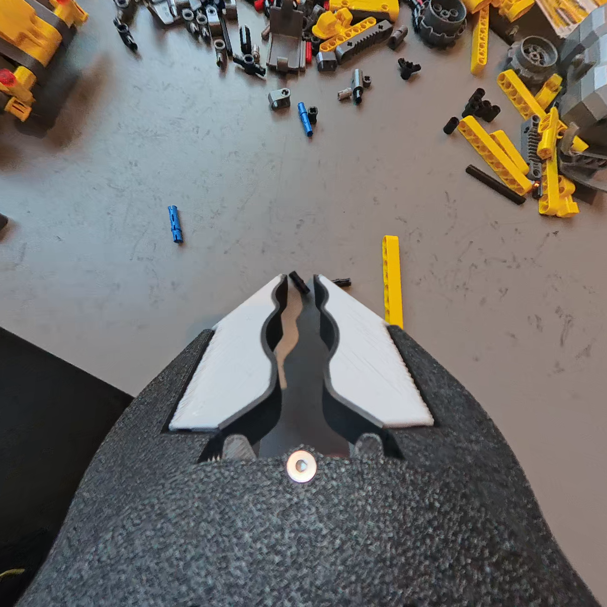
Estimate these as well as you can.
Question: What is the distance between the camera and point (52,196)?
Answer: Around 15.5 cm

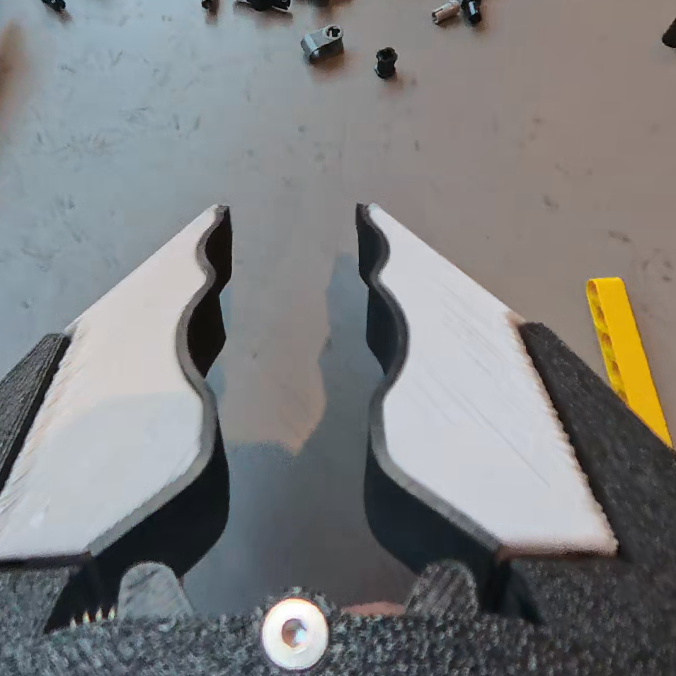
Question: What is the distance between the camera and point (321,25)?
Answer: Around 20.7 cm

